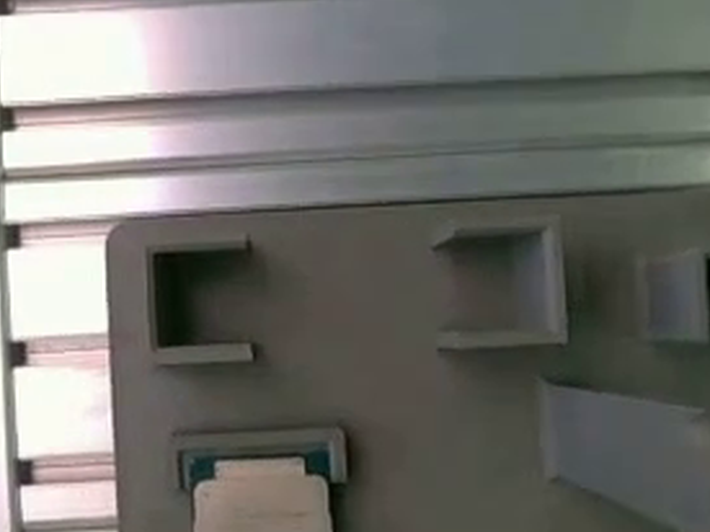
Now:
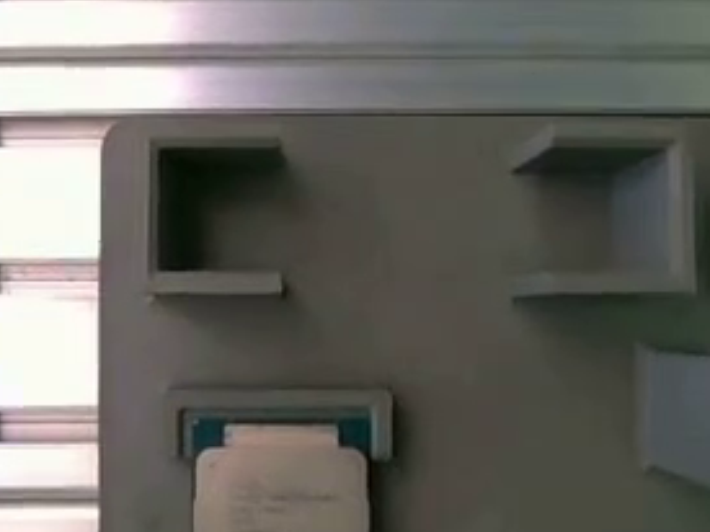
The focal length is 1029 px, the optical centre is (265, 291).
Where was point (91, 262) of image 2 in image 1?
[101, 335]
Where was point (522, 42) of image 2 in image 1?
[437, 144]
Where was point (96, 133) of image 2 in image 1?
[101, 231]
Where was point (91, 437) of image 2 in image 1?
[109, 476]
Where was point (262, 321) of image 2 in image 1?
[240, 377]
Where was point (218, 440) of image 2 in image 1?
[210, 474]
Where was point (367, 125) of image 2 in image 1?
[316, 217]
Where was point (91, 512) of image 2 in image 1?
out of view
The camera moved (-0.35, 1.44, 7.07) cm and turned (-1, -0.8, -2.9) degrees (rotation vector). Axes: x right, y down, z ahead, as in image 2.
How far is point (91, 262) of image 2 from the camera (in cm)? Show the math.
Match in image 1: (101, 335)
Lens distortion: small
Corrected for the turn = (101, 335) rotated by (1, 0.8, 2.9) degrees = (114, 309)
Disparity in y = 309 - 262 = 47 px
Pixels from centre = 309 - 291 = 18 px
Depth = (focal length * move down - pixels from centre * move ahead) / disparity = (1029 * 1.44 - 18 * 7.07) / 47 = (1481.76 - 127.26) / 47 = 1354.5 / 47 = 28.8 cm
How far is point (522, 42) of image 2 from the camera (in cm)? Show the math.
Match in image 1: (437, 144)
Lens distortion: small
Corrected for the turn = (437, 144) rotated by (1, 0.8, 2.9) degrees = (460, 135)
Disparity in y = 135 - 42 = 93 px
Pixels from centre = 135 - 291 = -156 px
Depth = (focal length * move down - pixels from centre * move ahead) / disparity = (1029 * 1.44 - (-156) * 7.07) / 93 = (1481.76 - (-1102.92)) / 93 = 2584.68 / 93 = 27.8 cm
